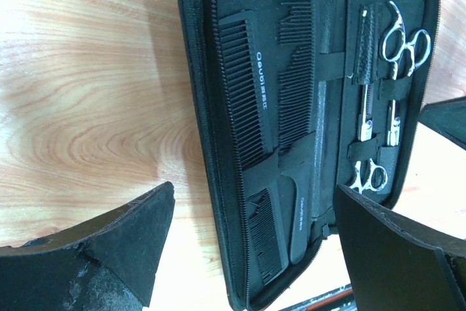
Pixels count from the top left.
### Which way is the black zip case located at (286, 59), left or right of the gripper jaws?
right

### The black zip case — depth (cm)? Digits only.
16.1

